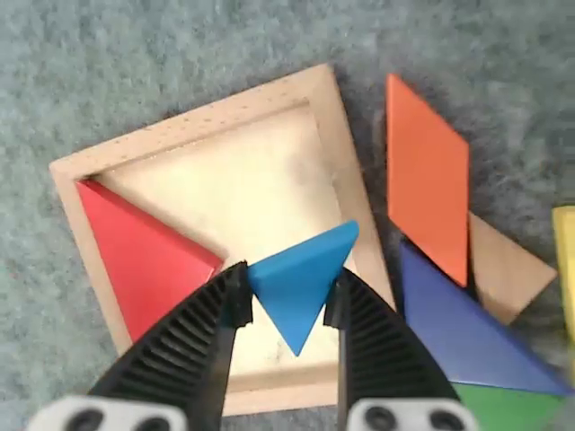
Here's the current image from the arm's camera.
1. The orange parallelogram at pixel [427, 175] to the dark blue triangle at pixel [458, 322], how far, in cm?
roughly 5.1 centimetres
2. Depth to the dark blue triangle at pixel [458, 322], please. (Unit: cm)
roughly 13.8 centimetres
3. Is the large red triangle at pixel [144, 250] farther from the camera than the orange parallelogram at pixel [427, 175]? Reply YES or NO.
YES
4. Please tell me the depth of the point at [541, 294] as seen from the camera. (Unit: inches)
roughly 5.6 inches
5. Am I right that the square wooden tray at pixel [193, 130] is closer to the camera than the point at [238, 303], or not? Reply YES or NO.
NO
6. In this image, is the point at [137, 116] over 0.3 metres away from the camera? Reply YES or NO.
NO
